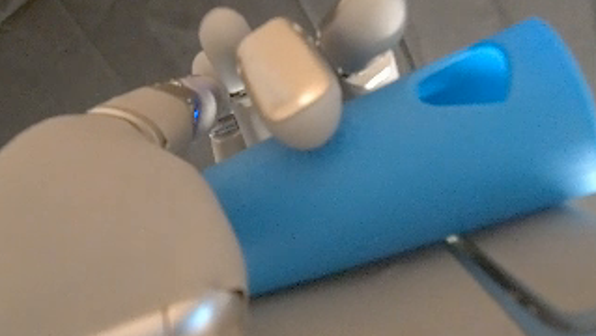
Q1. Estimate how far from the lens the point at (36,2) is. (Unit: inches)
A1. Approximately 21 inches

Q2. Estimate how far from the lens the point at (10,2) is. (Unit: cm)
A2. Approximately 54 centimeters

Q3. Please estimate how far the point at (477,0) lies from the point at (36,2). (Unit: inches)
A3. Approximately 22 inches

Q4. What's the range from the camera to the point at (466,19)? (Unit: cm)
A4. Approximately 49 centimeters

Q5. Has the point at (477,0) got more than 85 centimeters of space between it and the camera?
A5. No

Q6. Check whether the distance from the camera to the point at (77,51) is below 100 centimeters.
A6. Yes

